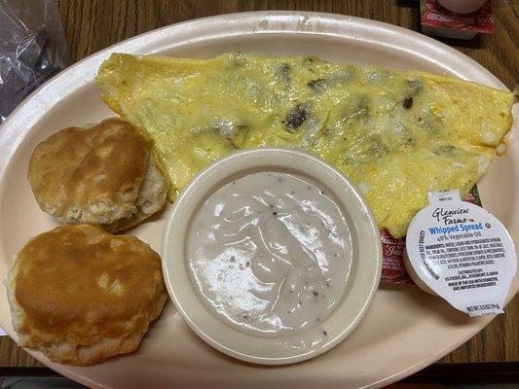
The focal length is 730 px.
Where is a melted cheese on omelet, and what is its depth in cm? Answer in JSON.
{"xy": [315, 120], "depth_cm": 41.6}
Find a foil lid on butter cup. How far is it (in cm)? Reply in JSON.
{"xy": [461, 254], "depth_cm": 37.2}
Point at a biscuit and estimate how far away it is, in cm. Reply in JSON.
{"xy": [84, 293], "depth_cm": 36.1}
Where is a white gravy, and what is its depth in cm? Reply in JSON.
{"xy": [271, 254], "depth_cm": 36.6}
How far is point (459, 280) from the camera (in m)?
0.367
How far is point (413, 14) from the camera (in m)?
0.483
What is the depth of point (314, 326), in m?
0.358
